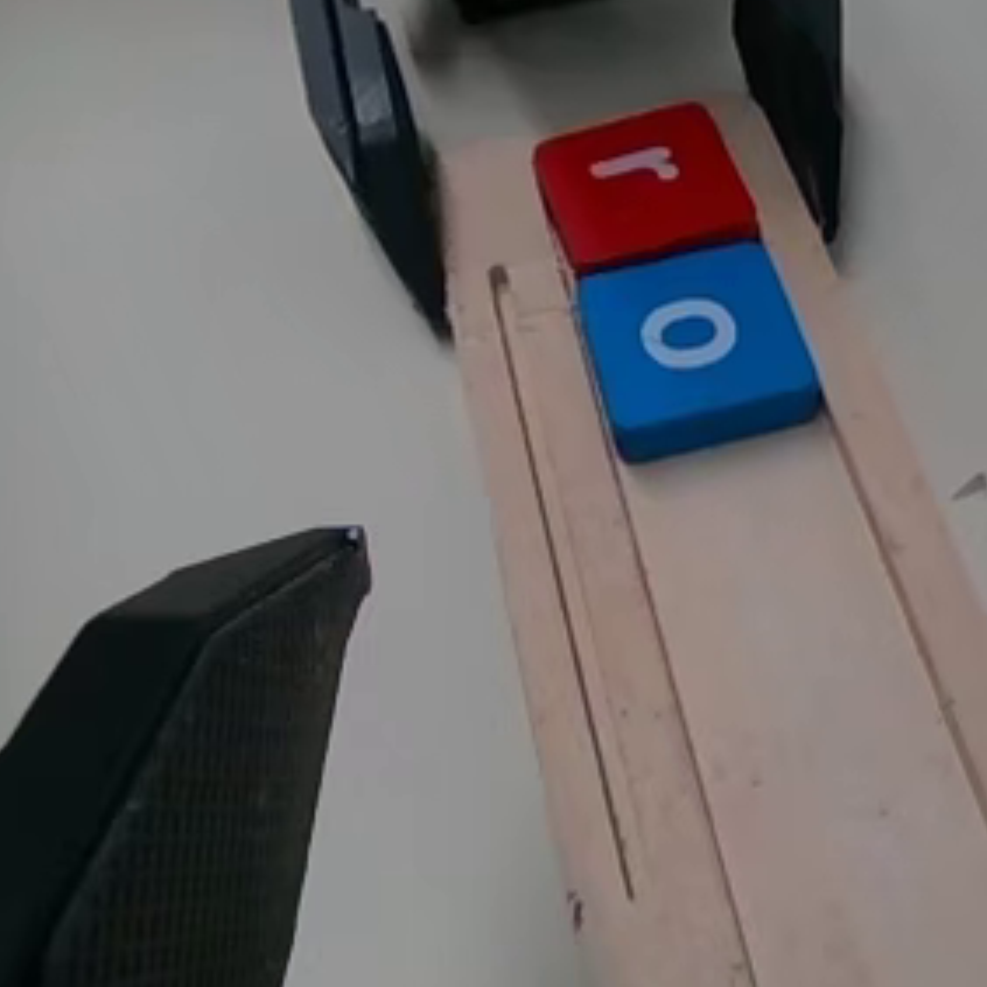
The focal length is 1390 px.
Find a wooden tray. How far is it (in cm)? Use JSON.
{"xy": [841, 911], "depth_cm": 17.0}
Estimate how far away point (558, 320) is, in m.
0.22
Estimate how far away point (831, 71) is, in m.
0.24
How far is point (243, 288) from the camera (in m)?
0.23
